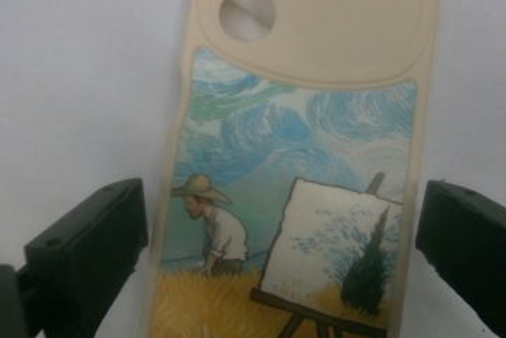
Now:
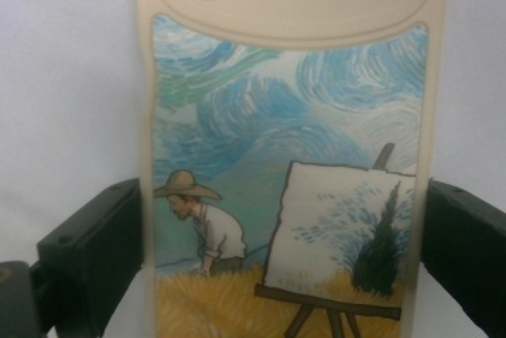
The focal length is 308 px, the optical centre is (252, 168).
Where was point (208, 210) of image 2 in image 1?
[218, 212]
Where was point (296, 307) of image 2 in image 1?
[287, 316]
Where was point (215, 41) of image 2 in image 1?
[244, 73]
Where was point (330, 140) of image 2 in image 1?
[330, 166]
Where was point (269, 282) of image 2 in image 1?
[264, 287]
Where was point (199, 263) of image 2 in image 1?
[203, 262]
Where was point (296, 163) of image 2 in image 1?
[299, 179]
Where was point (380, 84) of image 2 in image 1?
[375, 123]
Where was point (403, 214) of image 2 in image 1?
[391, 237]
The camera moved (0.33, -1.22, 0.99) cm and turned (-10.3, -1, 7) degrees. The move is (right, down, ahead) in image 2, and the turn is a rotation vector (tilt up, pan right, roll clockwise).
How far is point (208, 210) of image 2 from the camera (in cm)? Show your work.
In image 1: (218, 212)
Lens distortion: small
Without the rotation = (218, 212) rotated by (10.3, 1, -7) degrees = (226, 160)
Shift in y = 160 - 210 = -50 px
Pixels from centre = 160 - 168 = -8 px
Depth = (focal length · move down - pixels from centre · move ahead) / shift = (308 · (-1.22) - (-8) · 0.99) / (-50) = (-375.76 - (-7.92)) / (-50) = -367.84 / (-50) = 7.4 cm
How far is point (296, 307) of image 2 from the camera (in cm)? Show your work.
In image 1: (287, 316)
Lens distortion: small
Without the rotation = (287, 316) rotated by (10.3, 1, -7) degrees = (303, 248)
Shift in y = 248 - 307 = -59 px
Pixels from centre = 248 - 168 = 80 px
Depth = (focal length · move down - pixels from centre · move ahead) / shift = (308 · (-1.22) - 80 · 0.99) / (-59) = (-375.76 - 79.2) / (-59) = -454.96 / (-59) = 7.7 cm
